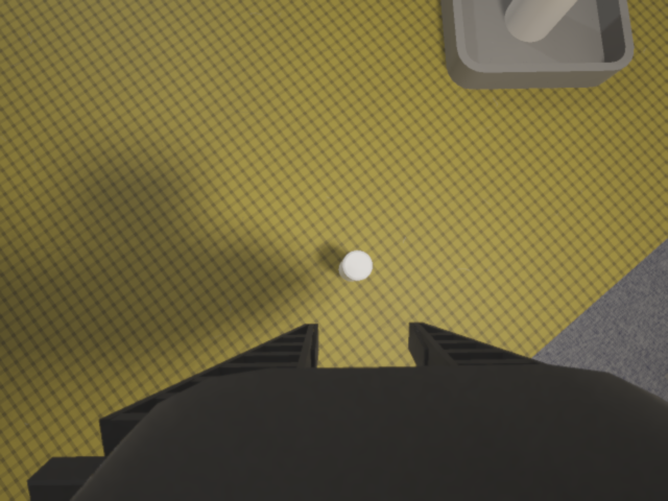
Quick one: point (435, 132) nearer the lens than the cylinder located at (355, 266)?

No.

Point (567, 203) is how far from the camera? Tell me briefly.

Looks like 290 millimetres.

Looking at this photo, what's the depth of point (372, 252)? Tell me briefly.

279 millimetres.

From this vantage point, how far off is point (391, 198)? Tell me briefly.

About 285 millimetres from the camera.

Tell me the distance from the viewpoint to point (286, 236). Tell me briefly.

Somewhere near 278 millimetres.

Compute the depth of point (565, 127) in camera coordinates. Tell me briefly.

It's 298 millimetres away.

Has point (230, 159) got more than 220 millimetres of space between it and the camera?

Yes.

